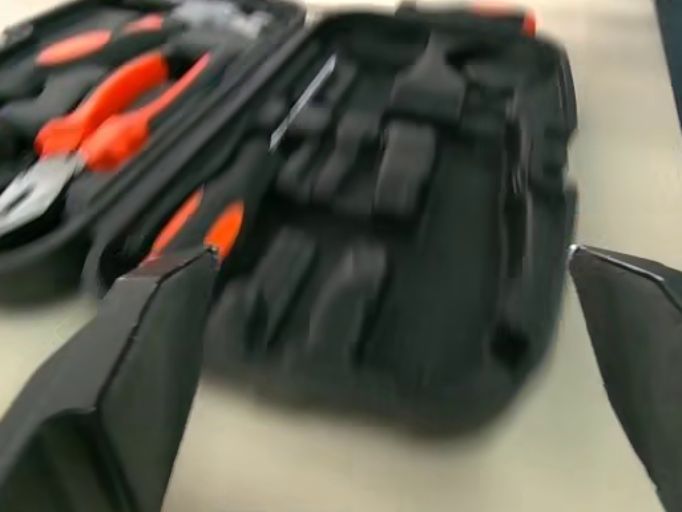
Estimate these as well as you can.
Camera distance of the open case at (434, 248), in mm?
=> Depth: 195 mm.
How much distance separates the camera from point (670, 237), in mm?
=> About 212 mm from the camera.
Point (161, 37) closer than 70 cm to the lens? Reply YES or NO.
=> YES
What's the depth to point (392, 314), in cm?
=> I'd estimate 17.2 cm.
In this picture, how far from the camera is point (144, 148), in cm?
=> Approximately 20.1 cm.
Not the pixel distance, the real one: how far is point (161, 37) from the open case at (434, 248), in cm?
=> Looks like 20.0 cm.
